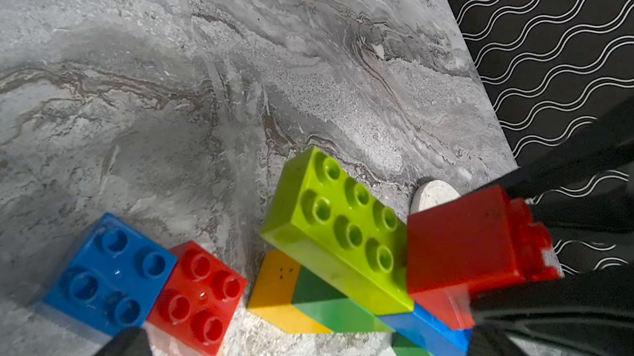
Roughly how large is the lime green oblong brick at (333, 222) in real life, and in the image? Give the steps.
Physical span ≈ 5.8 cm
Opposite edges: (278, 184), (405, 273)
Span in pixels = √((405 − 278)² + (273 − 184)²) = 155 px
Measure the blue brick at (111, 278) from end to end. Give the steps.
Physical span ≈ 3.2 cm
Opposite edges: (72, 254), (153, 305)
Span in pixels = √((153 − 72)² + (305 − 254)²) = 96 px
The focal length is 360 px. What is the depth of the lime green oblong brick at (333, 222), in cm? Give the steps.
Distance = focal length × physical span / span in pixels = 360 × 5.8 / 155 = 13.5 cm
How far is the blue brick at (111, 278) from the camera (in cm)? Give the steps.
Distance = focal length × physical span / span in pixels = 360 × 3.2 / 96 = 12.0 cm
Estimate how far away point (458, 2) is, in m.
0.67
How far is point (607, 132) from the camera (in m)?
0.12
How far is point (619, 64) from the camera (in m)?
0.53
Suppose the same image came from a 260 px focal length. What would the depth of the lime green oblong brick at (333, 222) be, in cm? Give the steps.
Distance = focal length × physical span / span in pixels = 260 × 5.8 / 155 = 9.7 cm
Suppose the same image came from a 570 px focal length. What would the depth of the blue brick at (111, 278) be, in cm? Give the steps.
Distance = focal length × physical span / span in pixels = 570 × 3.2 / 96 = 19.0 cm
